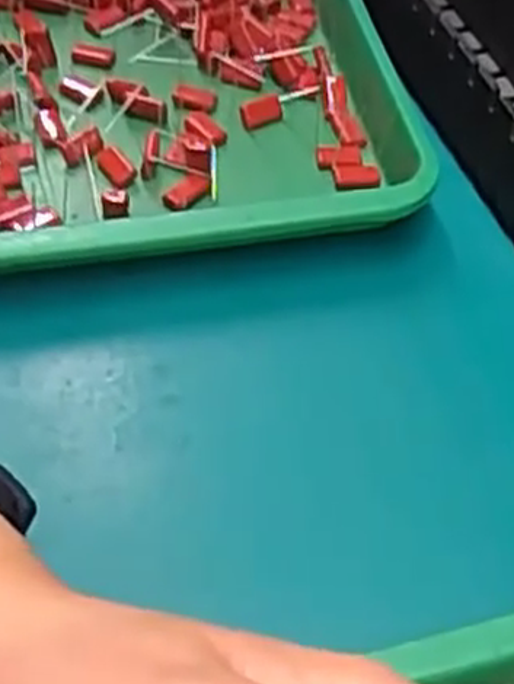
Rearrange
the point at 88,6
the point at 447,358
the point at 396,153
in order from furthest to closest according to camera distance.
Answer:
the point at 88,6 → the point at 396,153 → the point at 447,358

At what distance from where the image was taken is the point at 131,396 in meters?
0.305

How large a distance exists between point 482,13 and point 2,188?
19.2 centimetres

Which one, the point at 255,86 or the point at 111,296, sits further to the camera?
the point at 255,86

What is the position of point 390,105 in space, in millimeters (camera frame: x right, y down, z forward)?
(47, -82, 361)

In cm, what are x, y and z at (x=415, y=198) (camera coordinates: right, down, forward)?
(5.0, -4.5, 32.7)

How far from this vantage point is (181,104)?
1.243 ft

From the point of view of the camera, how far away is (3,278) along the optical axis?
329mm

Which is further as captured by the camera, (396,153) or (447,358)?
(396,153)

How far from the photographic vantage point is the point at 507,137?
1.105ft

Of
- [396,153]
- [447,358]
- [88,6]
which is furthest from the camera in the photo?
[88,6]

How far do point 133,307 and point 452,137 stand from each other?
0.134m

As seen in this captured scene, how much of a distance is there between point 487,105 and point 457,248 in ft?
0.159

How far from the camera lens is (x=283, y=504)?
29.5cm

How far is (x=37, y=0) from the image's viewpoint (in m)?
0.411

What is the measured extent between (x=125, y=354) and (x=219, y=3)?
166 millimetres

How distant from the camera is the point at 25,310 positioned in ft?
1.063

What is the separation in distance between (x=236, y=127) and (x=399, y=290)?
89 millimetres

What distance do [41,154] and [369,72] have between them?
0.394 feet

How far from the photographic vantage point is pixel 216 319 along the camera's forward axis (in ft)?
1.073

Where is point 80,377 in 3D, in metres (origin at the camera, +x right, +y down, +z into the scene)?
(-0.052, 0.011, 0.308)

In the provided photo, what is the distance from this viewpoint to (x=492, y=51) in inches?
15.49
